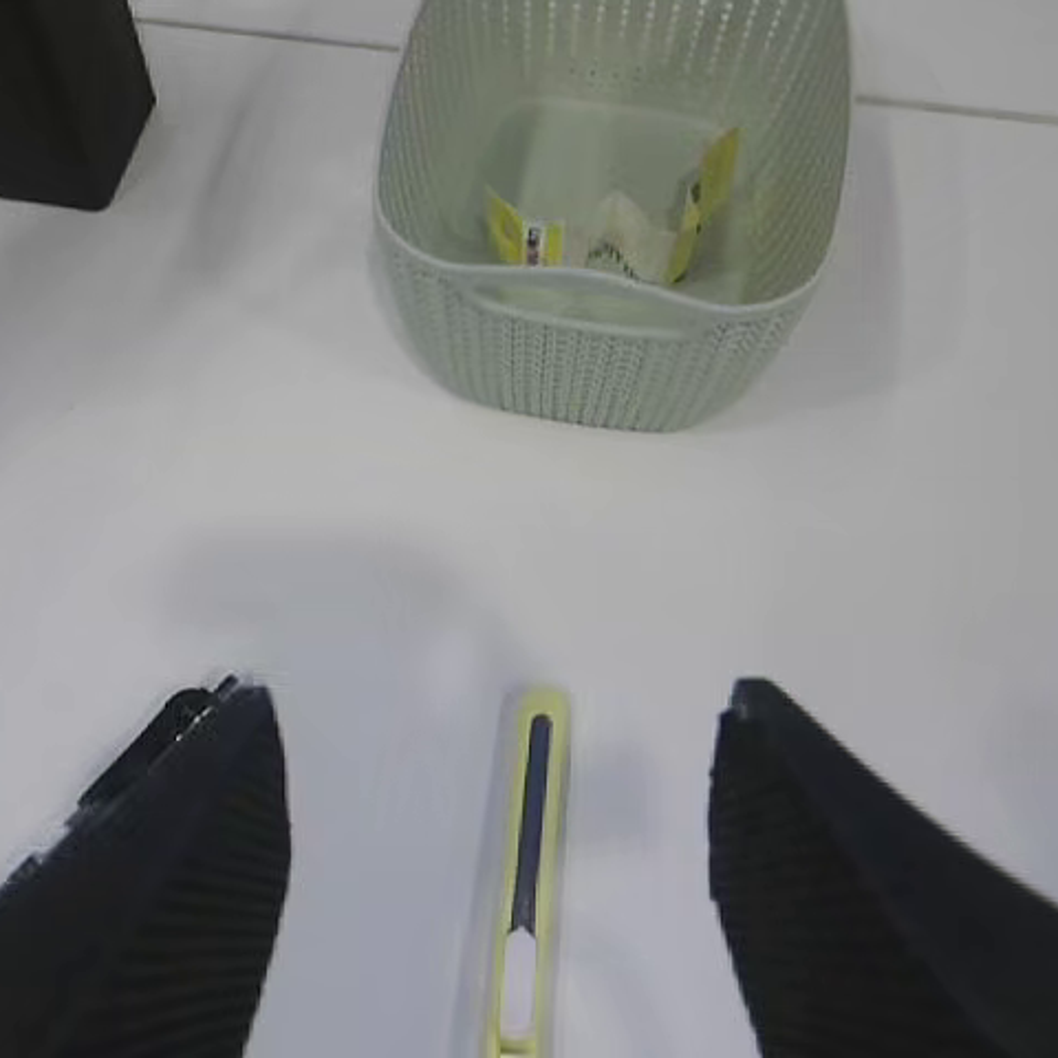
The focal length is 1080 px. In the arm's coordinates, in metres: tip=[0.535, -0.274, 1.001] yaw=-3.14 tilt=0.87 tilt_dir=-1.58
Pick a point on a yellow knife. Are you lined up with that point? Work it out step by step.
Yellow knife: pixel (527, 862)
Spot straight below the gripper: (467, 897)
Gap right in the picture: about 0.018 m
Gap up in the picture: about 0.009 m
Picture right, in the arm's axes = (cos(yaw), sin(yaw)) = (cos(-3.14), sin(-3.14)) = (-1.000, -0.002)
Picture up, in the arm's axes = (-sin(yaw), cos(yaw)) = (0.002, -1.000)
Move = gap right * picture right + gap up * picture up = 0.018 * (-1.000, -0.002) + 0.009 * (0.002, -1.000) = (-0.018, -0.009) m
Goal = tip + move = (0.535, -0.274) + (-0.018, -0.009) = (0.517, -0.283) m
Length of the move = sqrt((-0.018)^2 + (-0.009)^2) = 0.02012 m
Lined up (within 0.02 m)? 0.02012 >= 0.02, so no
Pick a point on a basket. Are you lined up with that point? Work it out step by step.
Basket: pixel (611, 331)
Spot straight below the gripper: (467, 897)
Gap right in the picture: about 0.044 m
Gap up in the picture: about 0.159 m
Picture right, in the arm's axes = (cos(yaw), sin(yaw)) = (cos(-3.14), sin(-3.14)) = (-1.000, -0.002)
Picture up, in the arm's axes = (-sin(yaw), cos(yaw)) = (0.002, -1.000)
Move = gap right * picture right + gap up * picture up = 0.044 * (-1.000, -0.002) + 0.159 * (0.002, -1.000) = (-0.044, -0.159) m
Goal = tip + move = (0.535, -0.274) + (-0.044, -0.159) = (0.491, -0.433) m
Length of the move = sqrt((-0.044)^2 + (-0.159)^2) = 0.165 m
Lined up (within 0.02 m)? 0.165 >= 0.02, so no
